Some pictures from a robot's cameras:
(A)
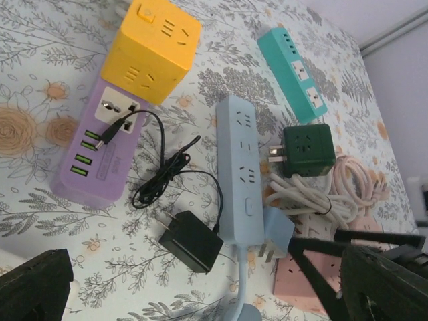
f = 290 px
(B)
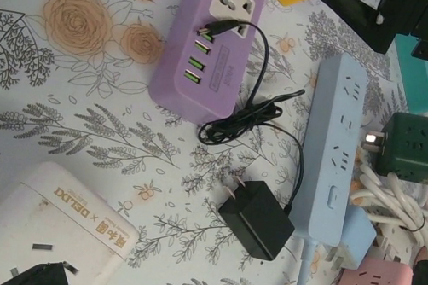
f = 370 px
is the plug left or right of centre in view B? Right
